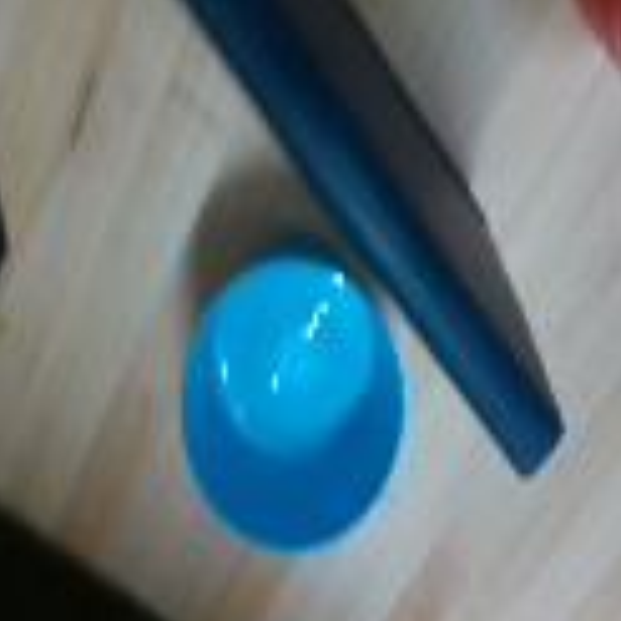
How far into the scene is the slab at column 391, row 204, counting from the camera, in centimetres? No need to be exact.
18
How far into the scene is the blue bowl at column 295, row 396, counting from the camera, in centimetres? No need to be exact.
36
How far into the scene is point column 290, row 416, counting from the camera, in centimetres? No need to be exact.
37
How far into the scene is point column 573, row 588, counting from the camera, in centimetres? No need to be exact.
41
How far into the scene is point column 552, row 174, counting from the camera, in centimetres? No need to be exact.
34
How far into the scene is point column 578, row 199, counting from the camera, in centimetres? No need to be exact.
34
